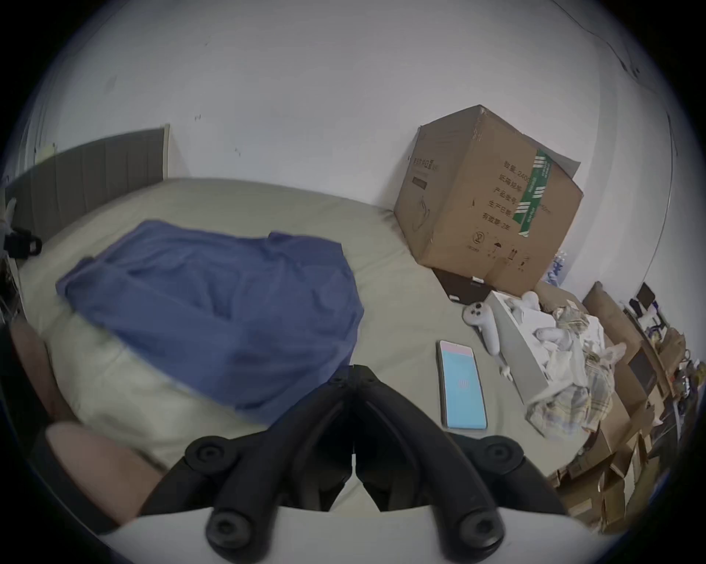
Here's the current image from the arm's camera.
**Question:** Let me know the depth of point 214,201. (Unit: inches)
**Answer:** 25.0 inches

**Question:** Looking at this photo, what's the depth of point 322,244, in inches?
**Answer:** 18.5 inches

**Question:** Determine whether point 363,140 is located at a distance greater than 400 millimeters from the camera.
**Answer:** yes

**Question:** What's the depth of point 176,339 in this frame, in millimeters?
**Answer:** 196 millimeters

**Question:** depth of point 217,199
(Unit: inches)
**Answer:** 25.6 inches

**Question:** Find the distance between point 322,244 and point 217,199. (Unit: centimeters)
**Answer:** 53.3 centimeters

